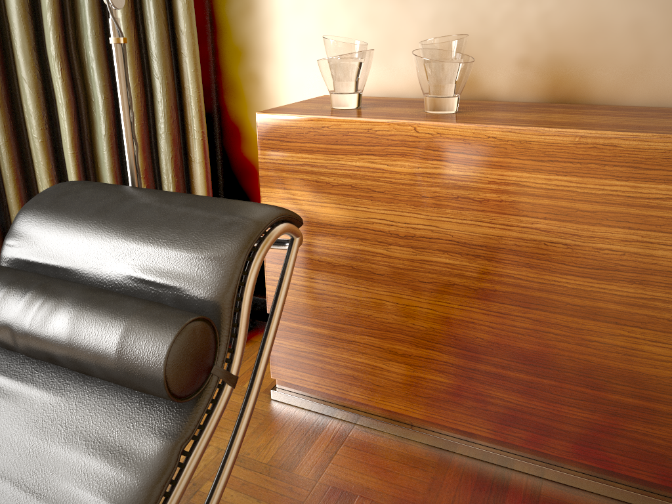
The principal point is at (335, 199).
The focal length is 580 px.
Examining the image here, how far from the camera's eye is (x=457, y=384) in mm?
1497

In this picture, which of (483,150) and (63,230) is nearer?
(63,230)

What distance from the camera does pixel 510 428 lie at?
1466 millimetres

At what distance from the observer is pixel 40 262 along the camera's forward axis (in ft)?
3.62

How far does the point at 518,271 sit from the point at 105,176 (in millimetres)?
1283

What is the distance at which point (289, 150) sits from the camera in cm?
152

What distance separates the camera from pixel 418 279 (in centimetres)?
146

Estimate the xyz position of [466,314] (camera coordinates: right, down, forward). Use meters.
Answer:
(0.32, 0.28, 1.43)

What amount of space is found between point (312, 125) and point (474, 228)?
1.56 ft

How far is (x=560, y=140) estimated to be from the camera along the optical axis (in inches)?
48.4

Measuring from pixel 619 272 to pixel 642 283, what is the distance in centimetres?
5

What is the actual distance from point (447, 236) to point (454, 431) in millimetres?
570

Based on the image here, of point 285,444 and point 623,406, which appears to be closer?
point 623,406

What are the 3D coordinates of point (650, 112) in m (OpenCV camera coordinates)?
(0.77, -0.21, 1.41)

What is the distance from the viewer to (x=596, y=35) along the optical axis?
1.54m

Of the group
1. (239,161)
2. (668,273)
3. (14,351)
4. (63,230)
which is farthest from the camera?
(239,161)

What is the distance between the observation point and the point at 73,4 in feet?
5.73

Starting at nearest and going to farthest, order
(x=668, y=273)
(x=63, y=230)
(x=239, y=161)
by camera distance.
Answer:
(x=63, y=230) < (x=668, y=273) < (x=239, y=161)

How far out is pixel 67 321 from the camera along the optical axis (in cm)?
90

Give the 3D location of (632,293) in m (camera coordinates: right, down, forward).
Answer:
(0.64, 0.20, 1.25)

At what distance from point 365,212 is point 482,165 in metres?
0.32

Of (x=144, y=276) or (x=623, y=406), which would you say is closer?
(x=144, y=276)

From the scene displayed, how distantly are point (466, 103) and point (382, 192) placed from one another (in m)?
0.41
